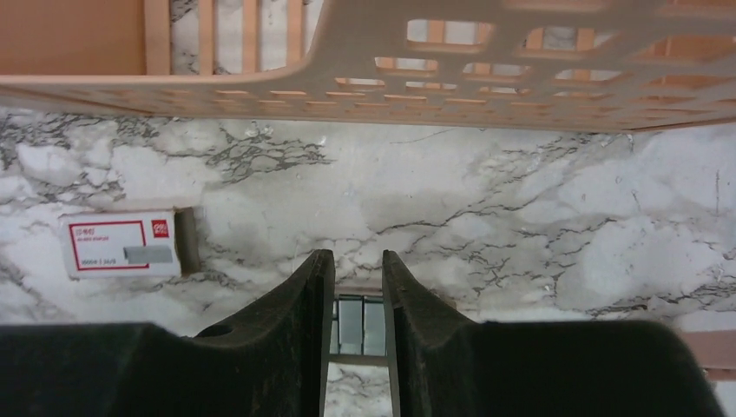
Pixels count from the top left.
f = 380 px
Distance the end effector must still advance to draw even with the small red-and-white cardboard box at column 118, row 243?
I'd say 3.6 cm.
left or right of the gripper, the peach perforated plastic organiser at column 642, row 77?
Right, I think.
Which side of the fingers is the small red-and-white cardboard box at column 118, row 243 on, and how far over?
Close to 13.2 cm left.
